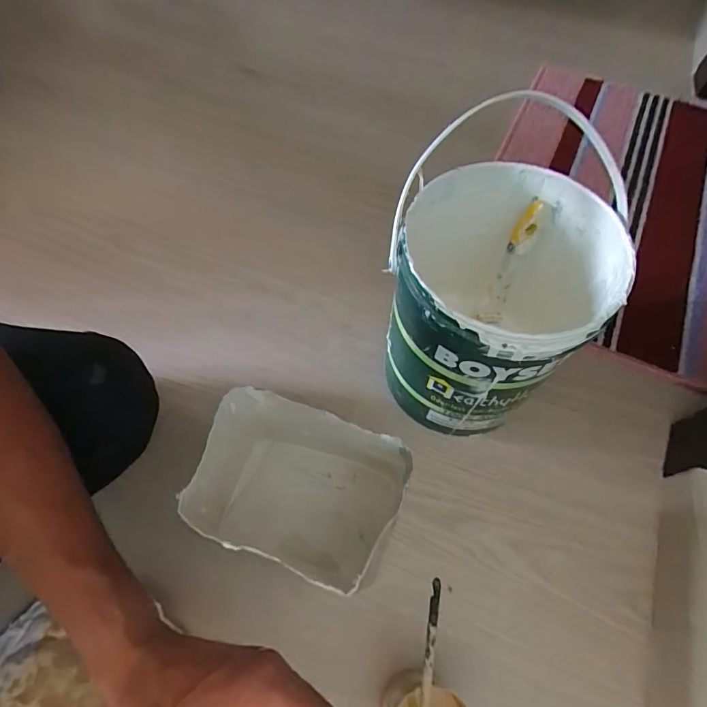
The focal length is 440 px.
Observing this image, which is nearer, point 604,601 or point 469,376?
point 469,376

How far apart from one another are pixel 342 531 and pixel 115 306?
1.284ft

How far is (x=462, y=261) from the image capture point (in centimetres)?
46.4

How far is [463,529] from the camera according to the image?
425mm

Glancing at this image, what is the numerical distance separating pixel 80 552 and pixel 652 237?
709 mm

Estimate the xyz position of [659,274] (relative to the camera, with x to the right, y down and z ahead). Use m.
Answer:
(0.380, -0.098, 0.546)

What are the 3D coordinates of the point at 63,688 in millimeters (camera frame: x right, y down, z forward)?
(-229, 265, 347)

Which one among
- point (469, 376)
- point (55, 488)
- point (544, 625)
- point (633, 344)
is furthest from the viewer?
point (633, 344)

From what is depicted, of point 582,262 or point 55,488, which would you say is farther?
point 582,262

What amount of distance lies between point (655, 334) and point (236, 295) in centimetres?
51.2

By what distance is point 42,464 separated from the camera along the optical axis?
28.5 cm

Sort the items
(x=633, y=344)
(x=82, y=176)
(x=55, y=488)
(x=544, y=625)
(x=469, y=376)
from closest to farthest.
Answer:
(x=55, y=488)
(x=469, y=376)
(x=544, y=625)
(x=633, y=344)
(x=82, y=176)

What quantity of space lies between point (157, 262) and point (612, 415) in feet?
1.943

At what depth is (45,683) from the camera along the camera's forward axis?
0.348 metres

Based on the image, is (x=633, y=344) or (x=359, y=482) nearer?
(x=359, y=482)

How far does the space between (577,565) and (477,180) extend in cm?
36.4

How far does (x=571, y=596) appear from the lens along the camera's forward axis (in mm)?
402

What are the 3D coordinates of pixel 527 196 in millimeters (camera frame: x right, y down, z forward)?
(149, -135, 378)

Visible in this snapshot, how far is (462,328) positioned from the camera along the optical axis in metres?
0.299

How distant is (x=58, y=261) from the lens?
57.3cm

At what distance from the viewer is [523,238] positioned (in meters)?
0.392

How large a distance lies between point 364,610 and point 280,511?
116mm

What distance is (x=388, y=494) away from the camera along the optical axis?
0.419 metres
